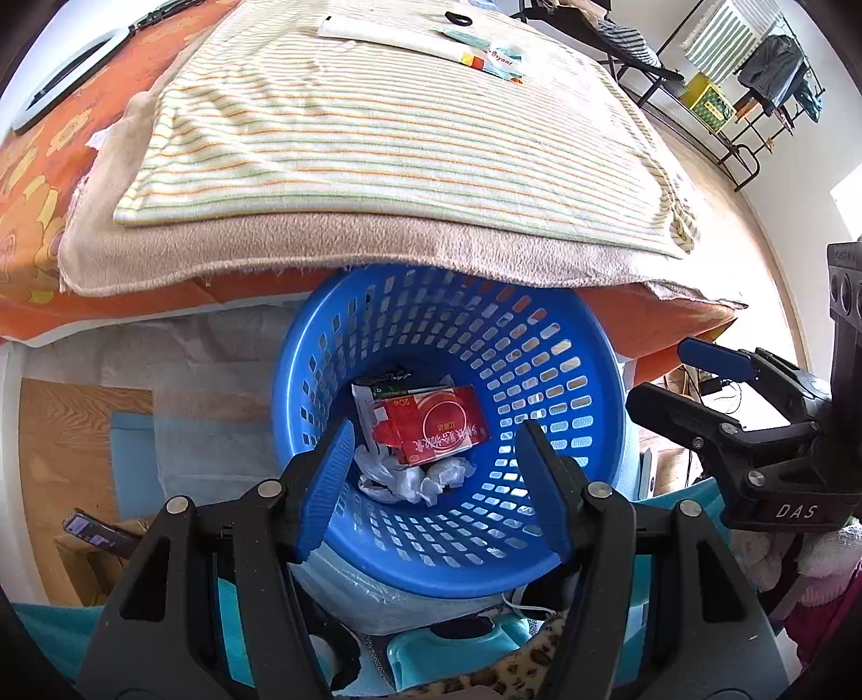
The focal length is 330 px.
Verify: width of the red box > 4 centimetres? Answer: Yes.
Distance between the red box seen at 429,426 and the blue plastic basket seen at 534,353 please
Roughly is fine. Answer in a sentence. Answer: The distance of the red box seen at 429,426 from the blue plastic basket seen at 534,353 is about 14 centimetres.
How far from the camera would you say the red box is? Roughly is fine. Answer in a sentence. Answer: By my estimate, the red box is 36 centimetres from the camera.
